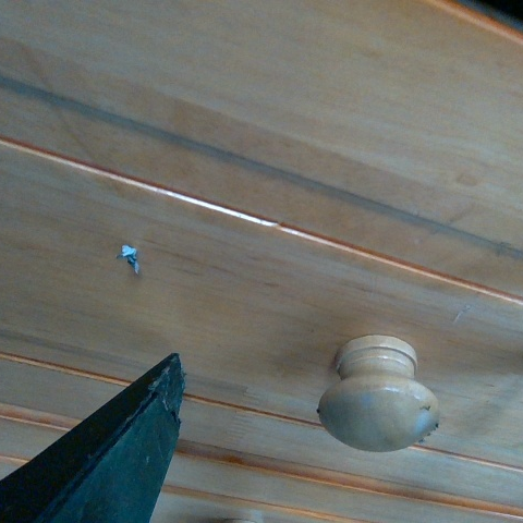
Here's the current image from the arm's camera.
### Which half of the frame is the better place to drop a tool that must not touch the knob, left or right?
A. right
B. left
B.

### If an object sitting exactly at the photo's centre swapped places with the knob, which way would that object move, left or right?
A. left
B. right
B.

